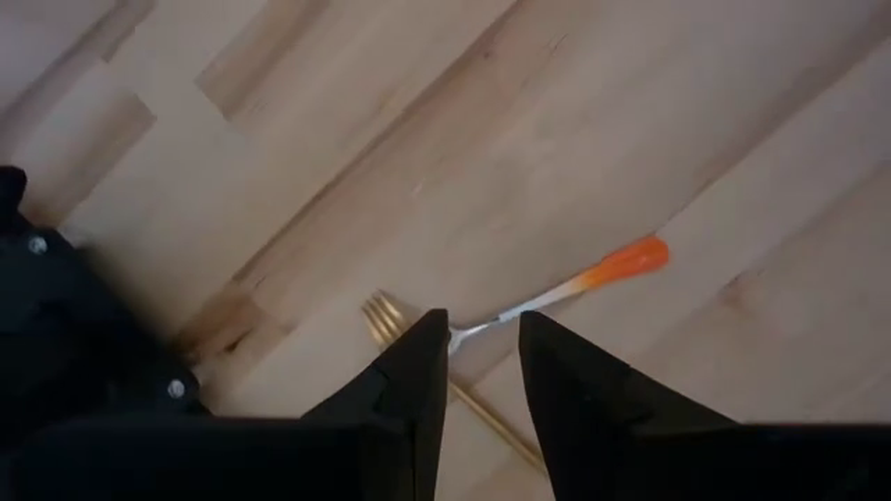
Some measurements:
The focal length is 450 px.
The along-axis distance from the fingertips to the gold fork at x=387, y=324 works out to 131 mm.
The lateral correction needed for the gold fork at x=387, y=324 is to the left.
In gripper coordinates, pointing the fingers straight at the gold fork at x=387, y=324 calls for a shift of 45 mm left and 70 mm down.
